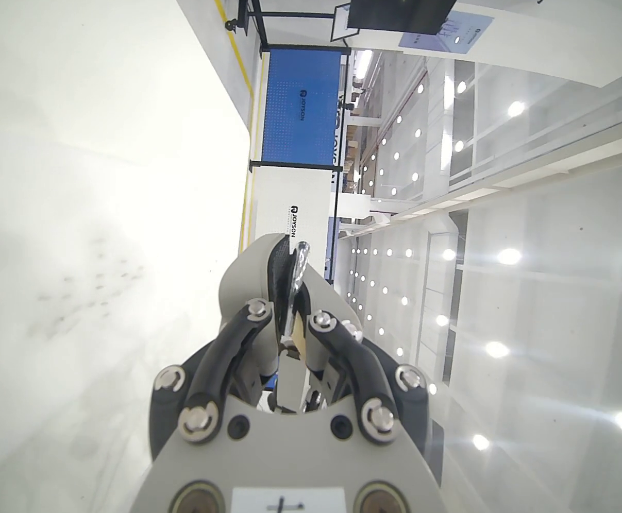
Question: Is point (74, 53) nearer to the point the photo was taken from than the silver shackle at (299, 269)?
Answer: Nope.

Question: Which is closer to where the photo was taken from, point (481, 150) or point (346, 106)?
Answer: Point (346, 106).

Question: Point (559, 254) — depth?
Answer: 354 cm.

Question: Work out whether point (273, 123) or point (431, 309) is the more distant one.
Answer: Point (431, 309).

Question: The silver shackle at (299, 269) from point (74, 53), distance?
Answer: 22 cm.

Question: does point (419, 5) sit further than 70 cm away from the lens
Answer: Yep.

